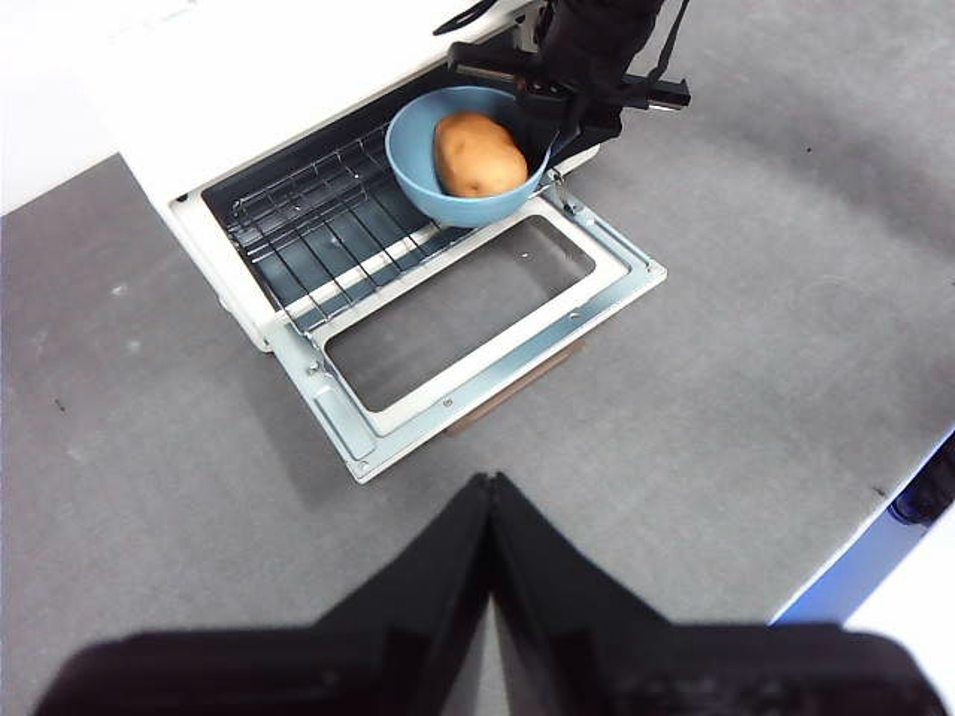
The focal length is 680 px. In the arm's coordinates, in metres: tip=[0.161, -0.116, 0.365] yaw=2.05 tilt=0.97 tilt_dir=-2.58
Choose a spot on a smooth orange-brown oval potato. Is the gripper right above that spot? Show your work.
Smooth orange-brown oval potato: at (478, 154)
Spot straight below the gripper: below the image
Offset right in the image ≈ -0.035 m
Offset up in the image ≈ 0.377 m
Image right, in the arm's axes = (cos(yaw), sin(yaw)) = (cos(2.05), sin(2.05)) = (-0.461, 0.887)
Image up, in the arm's axes = (-sin(yaw), cos(yaw)) = (-0.887, -0.461)
Move = offset right * image right + offset up * image up = -0.035 * (-0.461, 0.887) + 0.377 * (-0.887, -0.461) = (-0.318, -0.205) m
Target = tip + move = (0.161, -0.116) + (-0.318, -0.205) = (-0.157, -0.321) m
Distance to move = sqrt((-0.318)^2 + (-0.205)^2) = 0.378 m
Lined up (within 0.02 m)? 0.378 >= 0.02, so no
